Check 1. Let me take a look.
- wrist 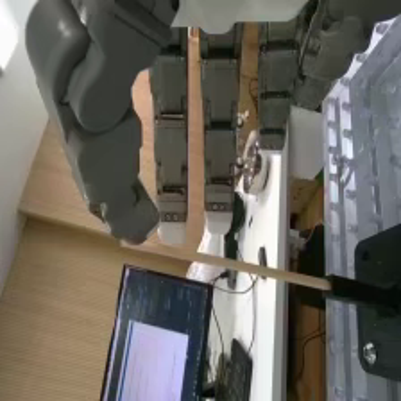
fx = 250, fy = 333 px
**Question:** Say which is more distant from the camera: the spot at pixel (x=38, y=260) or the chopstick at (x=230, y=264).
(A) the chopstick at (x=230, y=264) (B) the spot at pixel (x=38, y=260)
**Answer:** (B)

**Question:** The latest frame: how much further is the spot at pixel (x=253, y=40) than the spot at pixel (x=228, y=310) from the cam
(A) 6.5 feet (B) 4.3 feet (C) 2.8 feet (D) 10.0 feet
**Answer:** (A)

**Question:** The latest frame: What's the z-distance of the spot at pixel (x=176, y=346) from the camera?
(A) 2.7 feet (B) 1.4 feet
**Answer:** (A)

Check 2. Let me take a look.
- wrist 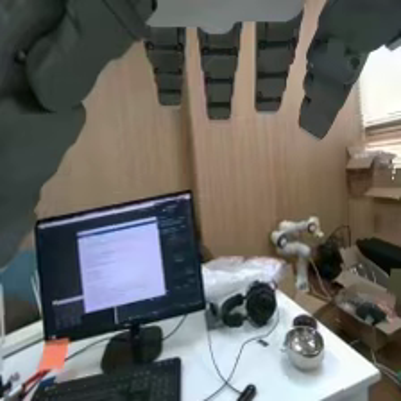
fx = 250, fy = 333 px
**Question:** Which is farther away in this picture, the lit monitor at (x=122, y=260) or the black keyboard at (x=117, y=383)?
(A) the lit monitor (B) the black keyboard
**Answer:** (A)

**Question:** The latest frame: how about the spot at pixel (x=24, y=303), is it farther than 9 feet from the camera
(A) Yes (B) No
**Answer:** (B)

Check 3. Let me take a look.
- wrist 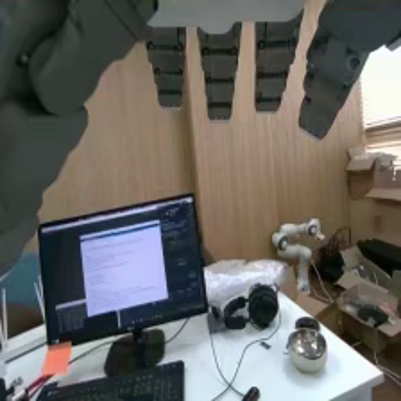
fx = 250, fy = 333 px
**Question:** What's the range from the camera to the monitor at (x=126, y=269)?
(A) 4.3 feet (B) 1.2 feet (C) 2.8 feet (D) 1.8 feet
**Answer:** (C)

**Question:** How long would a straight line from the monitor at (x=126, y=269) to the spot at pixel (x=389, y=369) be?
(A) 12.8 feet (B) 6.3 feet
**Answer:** (B)

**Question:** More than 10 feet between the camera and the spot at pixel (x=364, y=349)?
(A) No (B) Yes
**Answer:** (A)

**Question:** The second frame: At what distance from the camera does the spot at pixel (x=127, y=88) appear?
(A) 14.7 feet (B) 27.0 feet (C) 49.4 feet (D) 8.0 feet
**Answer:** (D)

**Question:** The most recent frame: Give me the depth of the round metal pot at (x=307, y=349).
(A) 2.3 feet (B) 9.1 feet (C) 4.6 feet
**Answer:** (A)

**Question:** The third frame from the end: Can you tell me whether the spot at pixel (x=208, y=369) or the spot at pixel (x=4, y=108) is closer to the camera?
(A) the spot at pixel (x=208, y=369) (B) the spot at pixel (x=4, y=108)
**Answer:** (A)

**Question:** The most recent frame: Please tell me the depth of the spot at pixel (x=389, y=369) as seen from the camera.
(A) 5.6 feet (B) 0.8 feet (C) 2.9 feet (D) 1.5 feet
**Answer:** (A)

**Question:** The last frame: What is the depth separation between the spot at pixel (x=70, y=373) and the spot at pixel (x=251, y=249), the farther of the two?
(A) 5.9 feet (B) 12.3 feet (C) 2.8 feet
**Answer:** (A)

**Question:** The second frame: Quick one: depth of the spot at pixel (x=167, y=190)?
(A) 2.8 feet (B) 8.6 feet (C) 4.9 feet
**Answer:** (B)

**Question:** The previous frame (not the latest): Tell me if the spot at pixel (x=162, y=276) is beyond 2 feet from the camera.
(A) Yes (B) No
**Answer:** (A)

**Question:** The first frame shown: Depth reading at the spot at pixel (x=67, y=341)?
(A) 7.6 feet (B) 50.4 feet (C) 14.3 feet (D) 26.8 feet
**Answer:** (A)

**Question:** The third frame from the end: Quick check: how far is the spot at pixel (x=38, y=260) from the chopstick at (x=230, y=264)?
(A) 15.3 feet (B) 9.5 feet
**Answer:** (B)

